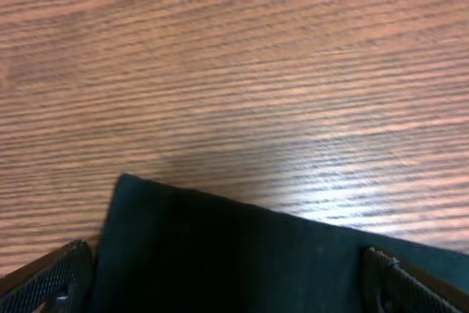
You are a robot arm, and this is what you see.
sensor-to-black fabric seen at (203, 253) distance (centimetres): 11
